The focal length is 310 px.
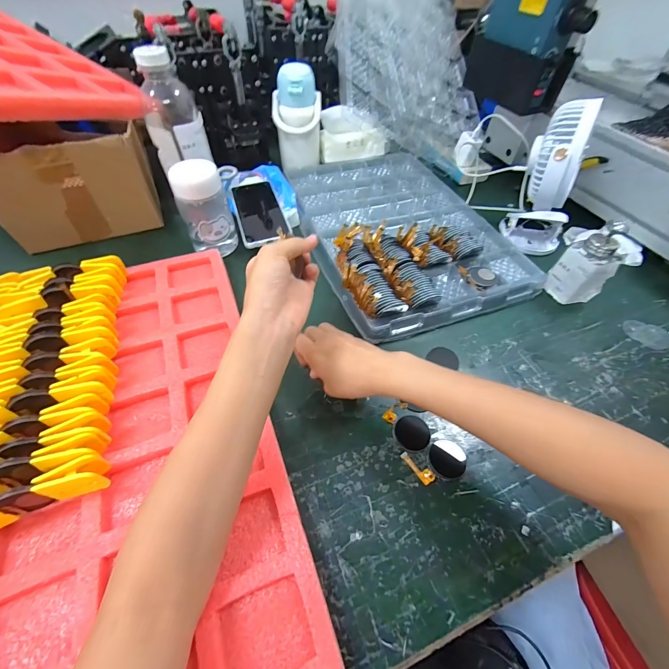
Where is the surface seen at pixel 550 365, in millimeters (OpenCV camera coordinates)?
(284, 41, 407)

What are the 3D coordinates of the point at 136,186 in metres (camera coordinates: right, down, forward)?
(-0.313, -0.234, 0.489)

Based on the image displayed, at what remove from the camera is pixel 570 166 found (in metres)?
0.444

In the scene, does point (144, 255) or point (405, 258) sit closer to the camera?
point (405, 258)

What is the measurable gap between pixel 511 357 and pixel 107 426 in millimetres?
475

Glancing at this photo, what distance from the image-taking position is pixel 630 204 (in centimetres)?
53.0

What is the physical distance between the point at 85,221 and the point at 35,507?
1.423 ft

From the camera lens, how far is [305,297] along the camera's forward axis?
293 mm

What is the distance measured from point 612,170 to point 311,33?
630 mm

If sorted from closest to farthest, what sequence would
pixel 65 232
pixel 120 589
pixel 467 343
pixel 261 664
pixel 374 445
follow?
pixel 120 589, pixel 261 664, pixel 374 445, pixel 467 343, pixel 65 232

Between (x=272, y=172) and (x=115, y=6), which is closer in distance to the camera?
(x=272, y=172)

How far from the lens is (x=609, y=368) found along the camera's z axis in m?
0.408

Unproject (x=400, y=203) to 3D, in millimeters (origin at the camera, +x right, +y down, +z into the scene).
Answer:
(127, -253, 595)

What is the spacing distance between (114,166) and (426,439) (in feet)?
1.894

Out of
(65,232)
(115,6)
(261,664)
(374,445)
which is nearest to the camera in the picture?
(261,664)

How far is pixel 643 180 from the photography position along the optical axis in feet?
1.655

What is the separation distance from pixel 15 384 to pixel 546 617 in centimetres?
68.2

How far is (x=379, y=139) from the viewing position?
653mm

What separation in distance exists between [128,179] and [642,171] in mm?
820

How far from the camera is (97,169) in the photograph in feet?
1.505

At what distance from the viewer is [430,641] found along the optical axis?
0.248 m

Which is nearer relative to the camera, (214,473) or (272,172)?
(214,473)

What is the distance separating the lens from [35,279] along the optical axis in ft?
1.249
